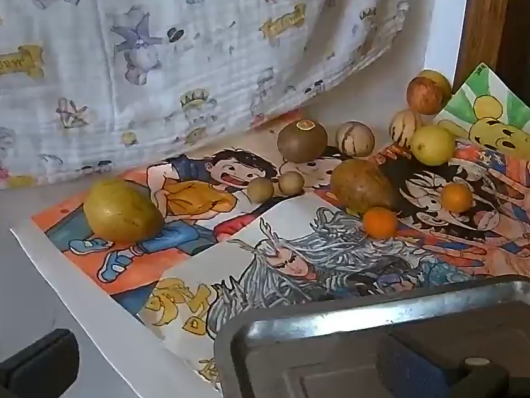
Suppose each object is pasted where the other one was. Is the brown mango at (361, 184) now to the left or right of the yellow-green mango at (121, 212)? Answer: left
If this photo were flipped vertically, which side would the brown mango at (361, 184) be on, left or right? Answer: right
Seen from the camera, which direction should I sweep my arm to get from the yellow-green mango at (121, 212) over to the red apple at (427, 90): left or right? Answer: right
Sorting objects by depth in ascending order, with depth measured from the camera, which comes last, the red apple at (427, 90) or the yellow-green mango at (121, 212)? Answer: the red apple
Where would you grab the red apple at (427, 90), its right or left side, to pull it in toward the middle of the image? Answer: left
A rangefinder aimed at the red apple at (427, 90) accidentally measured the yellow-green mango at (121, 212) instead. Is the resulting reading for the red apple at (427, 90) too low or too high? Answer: too low
